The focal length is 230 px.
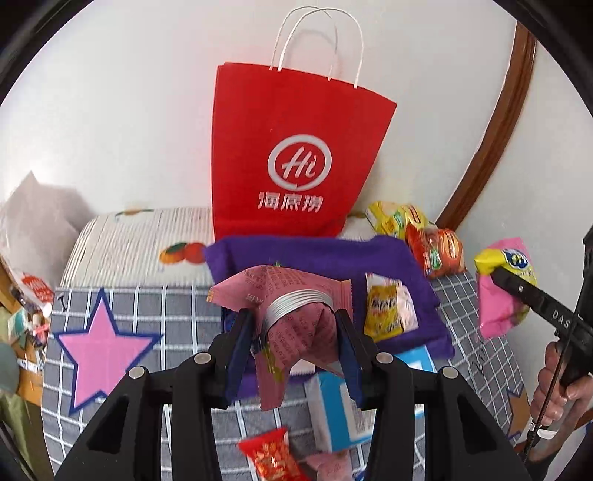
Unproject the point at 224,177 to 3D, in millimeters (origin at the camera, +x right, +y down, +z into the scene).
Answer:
(-86, -102, 269)

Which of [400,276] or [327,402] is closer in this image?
[327,402]

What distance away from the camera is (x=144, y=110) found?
245 mm

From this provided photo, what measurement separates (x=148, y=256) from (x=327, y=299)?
31.5cm

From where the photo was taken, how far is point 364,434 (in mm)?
164

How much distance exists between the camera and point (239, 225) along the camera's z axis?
339mm

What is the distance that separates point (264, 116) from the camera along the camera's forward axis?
0.215m

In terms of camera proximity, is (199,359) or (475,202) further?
(475,202)

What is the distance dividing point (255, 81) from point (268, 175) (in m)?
0.125

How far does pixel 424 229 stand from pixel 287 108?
0.351 meters

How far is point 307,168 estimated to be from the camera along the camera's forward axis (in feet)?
0.922

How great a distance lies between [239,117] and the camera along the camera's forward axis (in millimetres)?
210

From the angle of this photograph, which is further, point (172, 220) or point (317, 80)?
point (172, 220)

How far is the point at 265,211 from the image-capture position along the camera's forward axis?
1.079ft

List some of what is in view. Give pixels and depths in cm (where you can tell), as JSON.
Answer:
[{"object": "purple cloth", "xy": [319, 255], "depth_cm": 36.3}, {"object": "red paper bag", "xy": [296, 155], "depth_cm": 26.2}, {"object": "checked bedspread", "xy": [59, 401]}, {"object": "dusty-pink packet", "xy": [296, 318], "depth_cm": 9.9}]

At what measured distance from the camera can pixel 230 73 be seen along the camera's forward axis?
167 mm

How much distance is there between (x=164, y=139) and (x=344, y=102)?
0.282m

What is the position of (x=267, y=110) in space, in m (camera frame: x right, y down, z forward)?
(-0.027, -0.160, 0.210)
